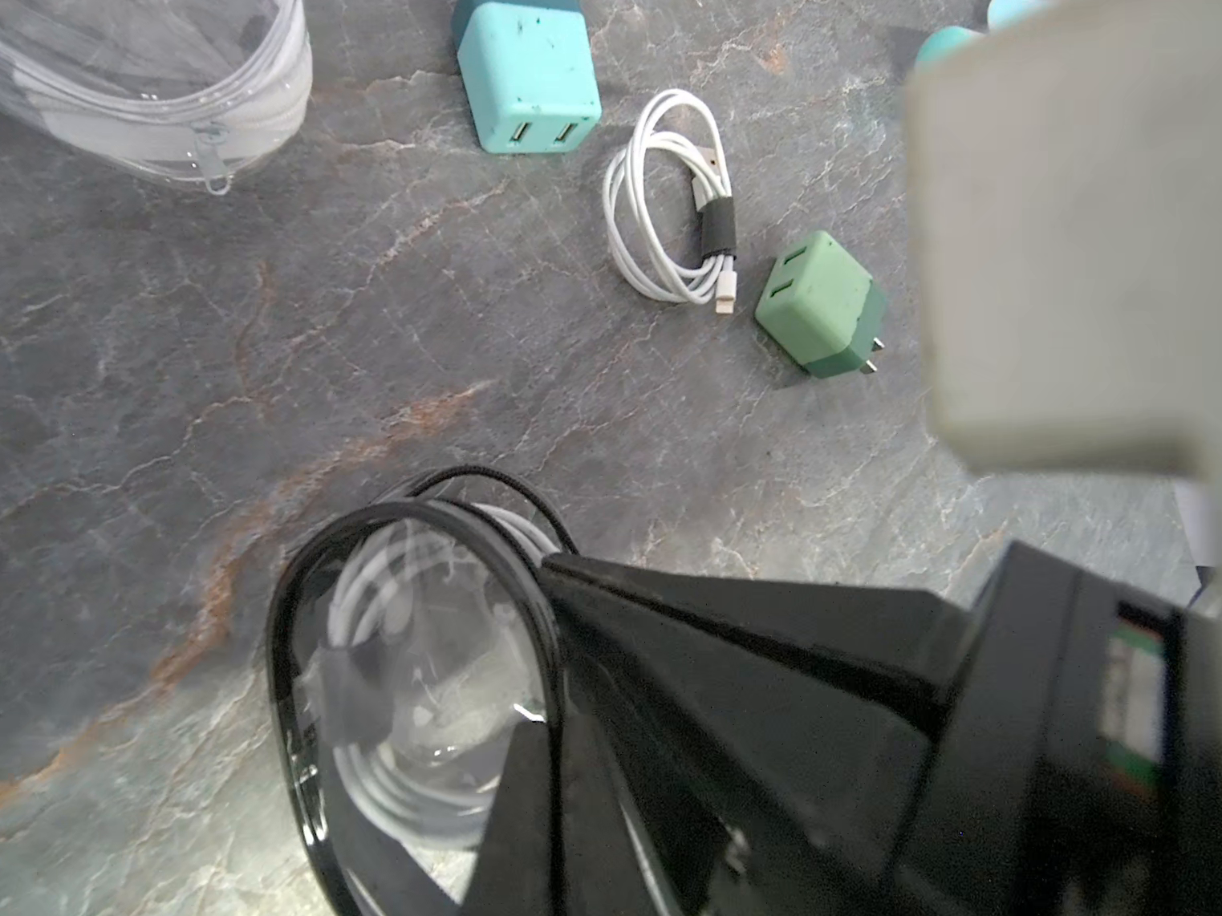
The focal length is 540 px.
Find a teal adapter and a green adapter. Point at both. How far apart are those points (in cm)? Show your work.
Teal adapter: pixel (521, 26), depth ≈ 17.4 cm
Green adapter: pixel (820, 310), depth ≈ 22.2 cm
Gap in the image plane ≈ 14.2 cm
Depth gap = 22.2 - 17.4 = 4.8 cm
Distance = √(gap in the image plane² + depth gap²) = √(14.2² + 4.8²) = 15.0 cm
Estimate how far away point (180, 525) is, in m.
0.145
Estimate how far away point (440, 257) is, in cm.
18.3
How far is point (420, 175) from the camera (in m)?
0.184
